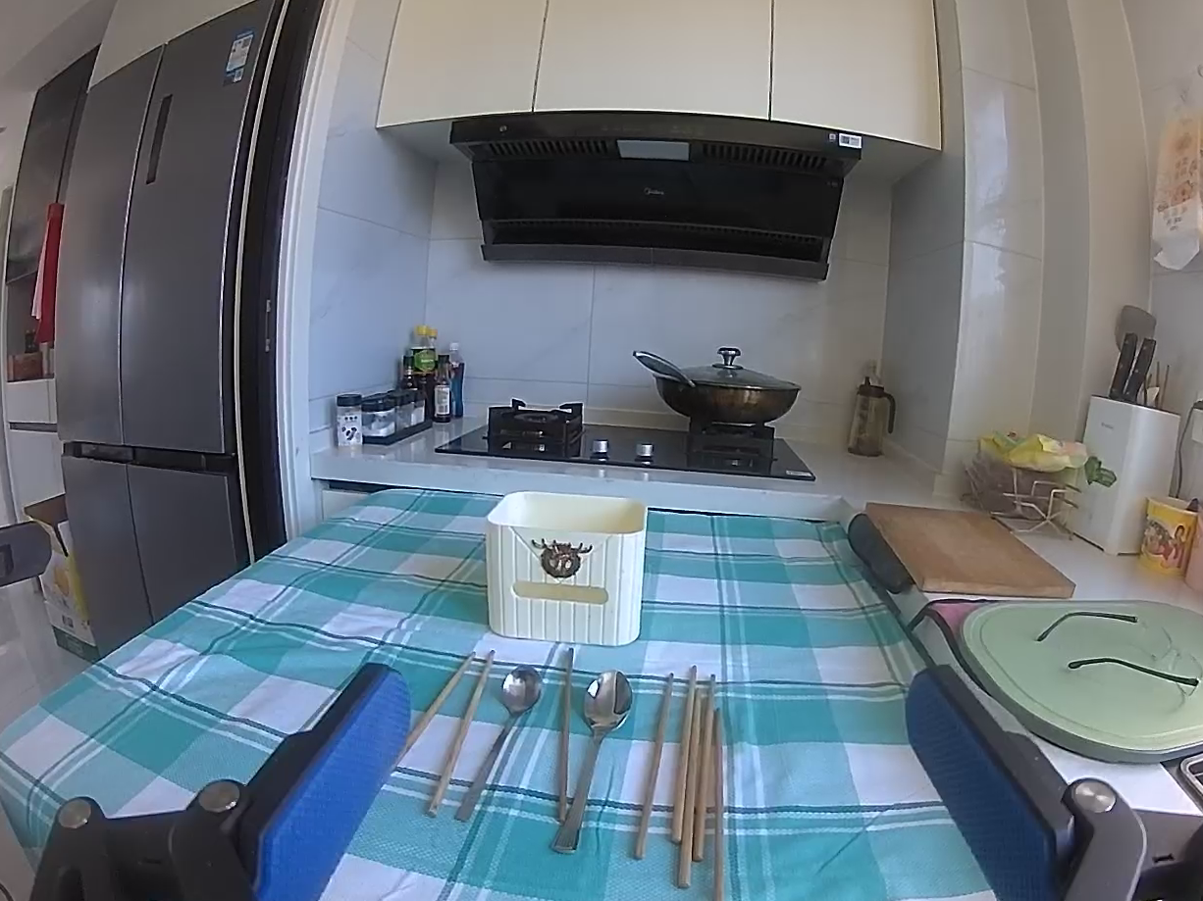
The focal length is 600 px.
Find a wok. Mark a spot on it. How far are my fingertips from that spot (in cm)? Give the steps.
Where the fingertips would meet: at (659, 654), depth ≈ 12.9 cm
Wok: at (722, 391), depth ≈ 116.9 cm
Ahead = object depth − fingertip depth = 116.9 − 12.9 = 104.0 cm
Right of the fingertips ≈ 13.2 cm
Down from the fingertips ≈ -22.5 cm
Total distance = √(ahead² + right² + down²) = √(104.0² + 13.2² + (-22.5)²) = 107.2 cm
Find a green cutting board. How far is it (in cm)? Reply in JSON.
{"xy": [1104, 678], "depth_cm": 39.1}
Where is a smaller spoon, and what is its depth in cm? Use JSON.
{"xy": [520, 688], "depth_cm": 48.7}
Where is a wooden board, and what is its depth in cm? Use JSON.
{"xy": [951, 551], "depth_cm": 69.8}
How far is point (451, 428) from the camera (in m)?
1.40
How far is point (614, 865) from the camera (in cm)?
32.3
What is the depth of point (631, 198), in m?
1.30
